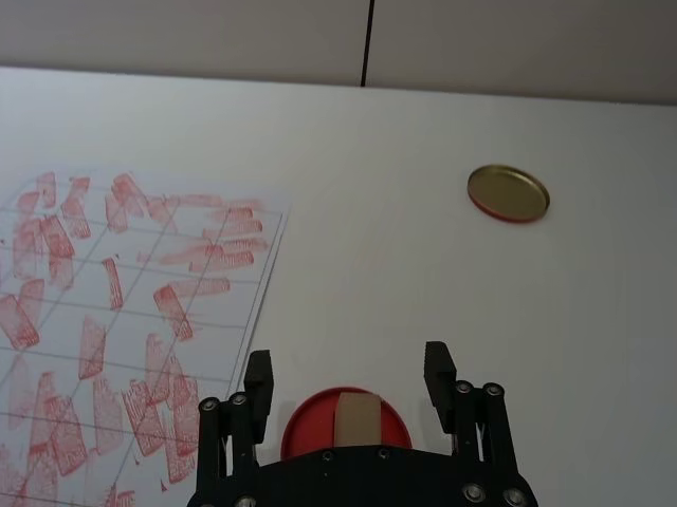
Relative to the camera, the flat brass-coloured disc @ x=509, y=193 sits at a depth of 332 mm.
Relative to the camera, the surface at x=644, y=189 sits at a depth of 355 mm.
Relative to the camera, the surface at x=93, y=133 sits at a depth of 351 mm.
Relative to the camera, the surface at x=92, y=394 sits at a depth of 214 mm.
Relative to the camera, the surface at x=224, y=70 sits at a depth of 427 mm.
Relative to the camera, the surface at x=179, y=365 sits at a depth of 227 mm.
